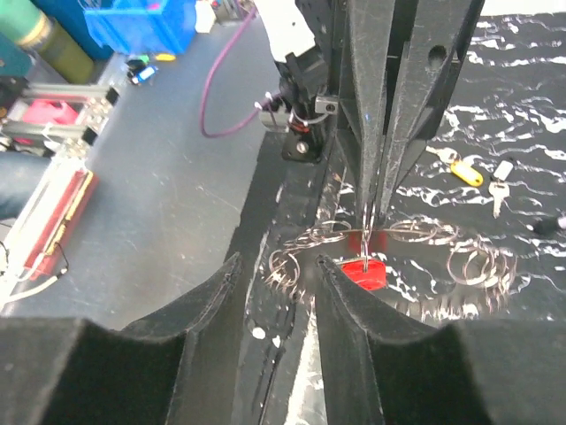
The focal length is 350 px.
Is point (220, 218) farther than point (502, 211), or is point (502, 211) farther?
point (220, 218)

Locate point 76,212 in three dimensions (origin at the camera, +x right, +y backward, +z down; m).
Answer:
(-0.394, -0.654, -0.006)

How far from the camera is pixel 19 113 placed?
804 millimetres

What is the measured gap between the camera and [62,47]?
1.917 meters

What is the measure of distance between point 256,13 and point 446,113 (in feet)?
1.597

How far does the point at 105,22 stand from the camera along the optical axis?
0.758 m

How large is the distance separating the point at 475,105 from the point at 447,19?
1.550ft

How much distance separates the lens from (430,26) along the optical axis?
149 millimetres

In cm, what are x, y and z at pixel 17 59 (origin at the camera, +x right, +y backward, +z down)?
(-134.3, -173.0, -78.7)

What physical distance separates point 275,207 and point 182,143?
245mm

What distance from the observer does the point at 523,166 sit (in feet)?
1.606

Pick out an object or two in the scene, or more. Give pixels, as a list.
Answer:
- red-headed key (364, 272)

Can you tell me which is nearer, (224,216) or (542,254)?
(542,254)

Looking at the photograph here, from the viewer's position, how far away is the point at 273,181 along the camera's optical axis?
578 mm

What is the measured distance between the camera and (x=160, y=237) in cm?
58.7

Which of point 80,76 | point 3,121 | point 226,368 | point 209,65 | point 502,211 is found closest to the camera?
point 226,368

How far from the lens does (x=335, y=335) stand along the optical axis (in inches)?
3.41

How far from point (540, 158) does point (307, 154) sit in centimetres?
33.9
